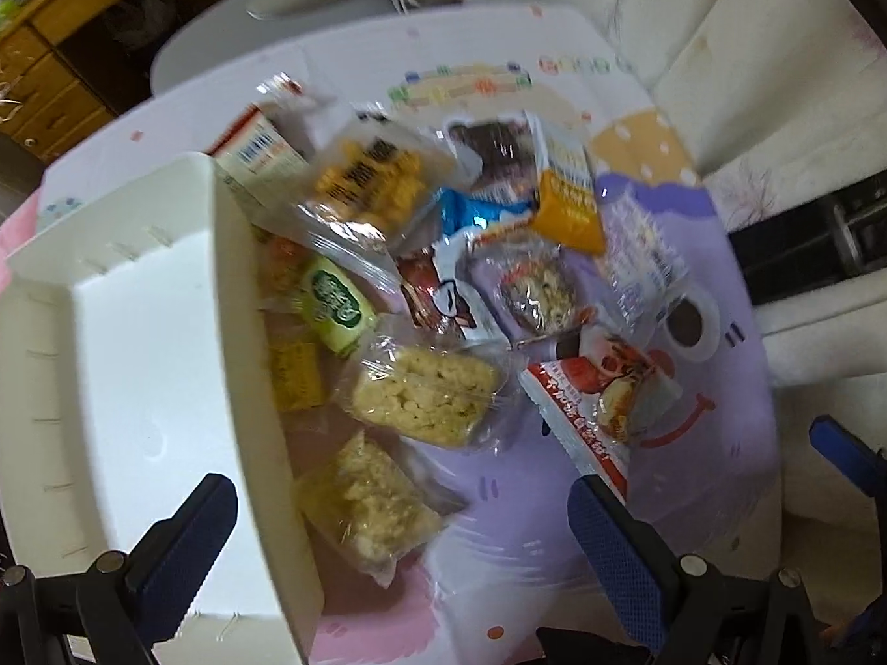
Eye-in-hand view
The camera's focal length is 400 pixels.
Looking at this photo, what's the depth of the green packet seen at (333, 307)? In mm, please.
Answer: Around 260 mm.
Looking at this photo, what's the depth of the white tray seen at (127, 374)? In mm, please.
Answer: Around 282 mm.
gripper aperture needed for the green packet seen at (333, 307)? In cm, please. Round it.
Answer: It measures about 4 cm.
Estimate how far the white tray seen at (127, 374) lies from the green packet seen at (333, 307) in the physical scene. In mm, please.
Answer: About 193 mm, straight-line.
